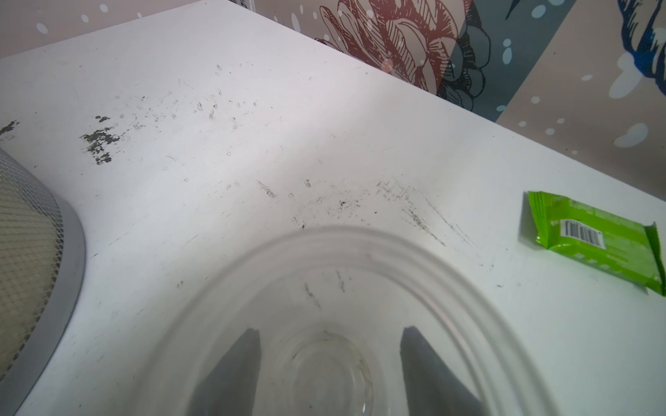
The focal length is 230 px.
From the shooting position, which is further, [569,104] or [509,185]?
[569,104]

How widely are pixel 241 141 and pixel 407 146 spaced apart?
0.159 metres

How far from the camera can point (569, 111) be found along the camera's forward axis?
255mm

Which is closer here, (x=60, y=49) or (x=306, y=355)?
(x=306, y=355)

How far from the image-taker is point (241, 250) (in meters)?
0.163

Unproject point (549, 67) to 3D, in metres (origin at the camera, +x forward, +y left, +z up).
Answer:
(0.243, -0.228, 0.134)

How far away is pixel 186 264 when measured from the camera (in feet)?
0.510

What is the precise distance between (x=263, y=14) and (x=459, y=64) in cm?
39.2

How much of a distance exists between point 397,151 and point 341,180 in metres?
0.065

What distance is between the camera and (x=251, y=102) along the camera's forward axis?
9.95 inches

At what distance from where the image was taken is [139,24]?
1.114 feet

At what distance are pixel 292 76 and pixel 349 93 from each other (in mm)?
73

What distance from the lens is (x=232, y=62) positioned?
295 mm

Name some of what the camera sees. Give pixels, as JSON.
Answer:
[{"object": "mesh bin", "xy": [68, 251]}, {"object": "clear jar", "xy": [360, 274]}]

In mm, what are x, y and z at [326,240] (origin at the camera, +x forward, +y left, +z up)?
(170, 3, -24)

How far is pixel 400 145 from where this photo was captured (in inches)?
8.99

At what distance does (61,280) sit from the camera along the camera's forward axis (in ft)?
0.433

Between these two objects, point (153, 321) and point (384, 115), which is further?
point (384, 115)
